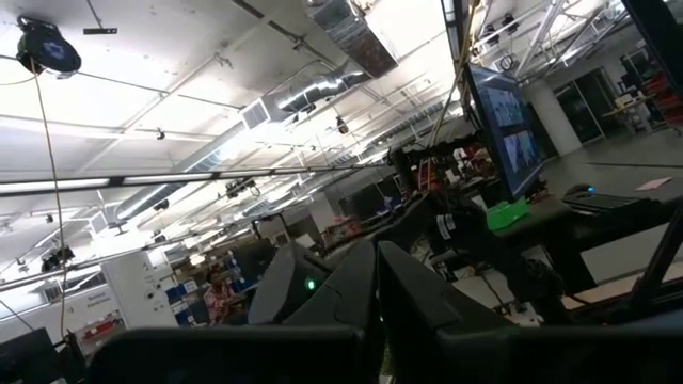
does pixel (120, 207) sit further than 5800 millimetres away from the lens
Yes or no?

No

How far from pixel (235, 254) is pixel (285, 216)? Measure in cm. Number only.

87.8

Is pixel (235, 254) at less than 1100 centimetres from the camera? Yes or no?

Yes

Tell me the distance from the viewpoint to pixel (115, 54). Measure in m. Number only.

2.347

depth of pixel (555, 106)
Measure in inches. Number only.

177.7

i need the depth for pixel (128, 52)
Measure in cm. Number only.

238.2

